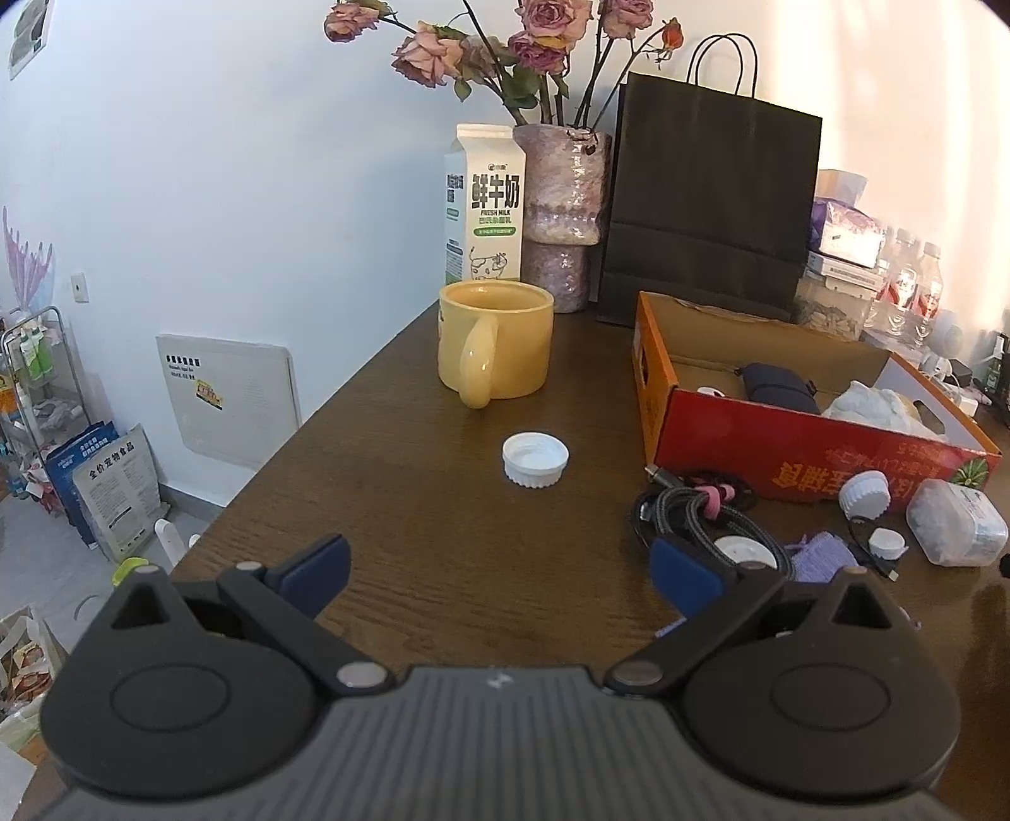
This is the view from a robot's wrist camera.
Question: When handing tools across in bottom-to-top image order, which of the small white cap at (x=534, y=460) or the yellow mug passes over last?
Answer: The yellow mug.

Question: If a slot were just wide enough for the small white cap at (x=534, y=460) to pass through, could the yellow mug pass through it too?
Answer: No.

Question: Which is nearer to bumping into the top border of the picture: the small white cap at (x=534, y=460) or the yellow mug?
Answer: The yellow mug.

